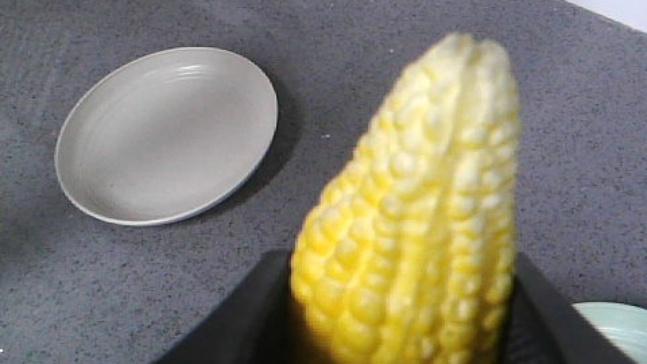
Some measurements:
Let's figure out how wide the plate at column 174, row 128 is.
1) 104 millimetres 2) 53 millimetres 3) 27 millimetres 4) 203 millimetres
4
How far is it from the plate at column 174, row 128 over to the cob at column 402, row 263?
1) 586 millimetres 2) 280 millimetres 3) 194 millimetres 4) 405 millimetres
1
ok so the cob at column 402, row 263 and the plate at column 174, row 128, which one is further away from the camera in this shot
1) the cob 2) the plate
2
